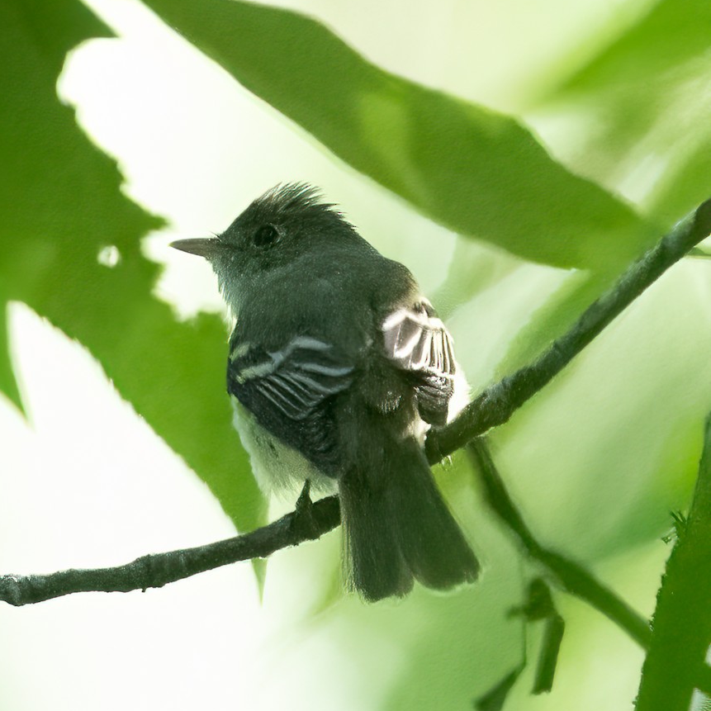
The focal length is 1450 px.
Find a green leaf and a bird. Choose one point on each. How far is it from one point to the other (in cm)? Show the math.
Green leaf: pixel (409, 131), depth ≈ 41.7 cm
Bird: pixel (341, 384), depth ≈ 38.7 cm
Difference in the image plane ≈ 7.7 cm
Depth difference = 41.7 − 38.7 = 3.0 cm
Total distance = √(difference in the image plane² + depth difference²) = √(7.7² + 3.0²) = 8.3 cm
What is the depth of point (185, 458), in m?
0.407
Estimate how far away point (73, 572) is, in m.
0.391
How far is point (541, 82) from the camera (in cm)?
41.9
